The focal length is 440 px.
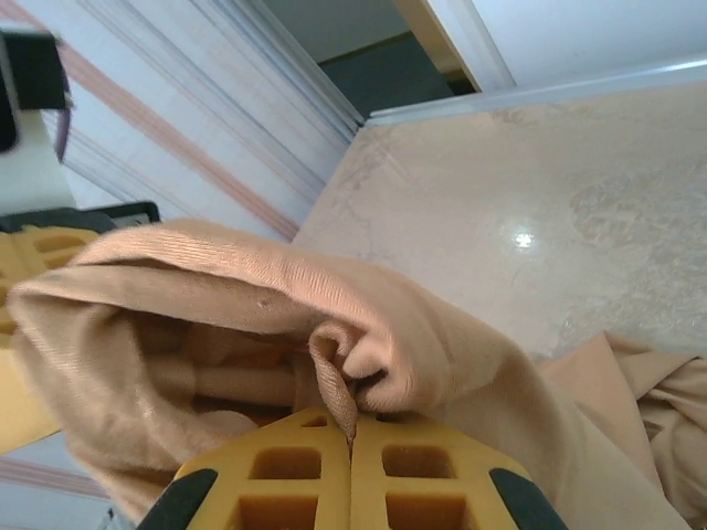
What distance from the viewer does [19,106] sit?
13.1cm

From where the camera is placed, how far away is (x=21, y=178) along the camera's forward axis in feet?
0.463

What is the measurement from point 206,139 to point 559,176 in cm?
53.2

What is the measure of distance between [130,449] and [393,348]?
52mm

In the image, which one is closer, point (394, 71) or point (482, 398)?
point (482, 398)

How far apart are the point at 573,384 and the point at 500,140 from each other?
1.126 feet

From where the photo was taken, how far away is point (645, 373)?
29.7 centimetres

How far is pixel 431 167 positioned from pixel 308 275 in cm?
57.6

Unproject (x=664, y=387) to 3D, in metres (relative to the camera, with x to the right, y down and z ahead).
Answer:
(0.209, 0.083, 0.288)

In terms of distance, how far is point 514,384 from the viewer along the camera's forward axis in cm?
10.7

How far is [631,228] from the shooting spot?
0.388 meters

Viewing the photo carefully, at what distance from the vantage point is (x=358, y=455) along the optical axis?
0.068 meters

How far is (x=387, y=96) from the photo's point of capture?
98.86 inches

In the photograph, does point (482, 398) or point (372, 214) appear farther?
point (372, 214)

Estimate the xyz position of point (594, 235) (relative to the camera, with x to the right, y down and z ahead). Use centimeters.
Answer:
(22.9, -2.5, 40.6)

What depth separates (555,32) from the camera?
570mm

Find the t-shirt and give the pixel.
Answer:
(331, 320)

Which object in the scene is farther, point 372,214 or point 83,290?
point 372,214
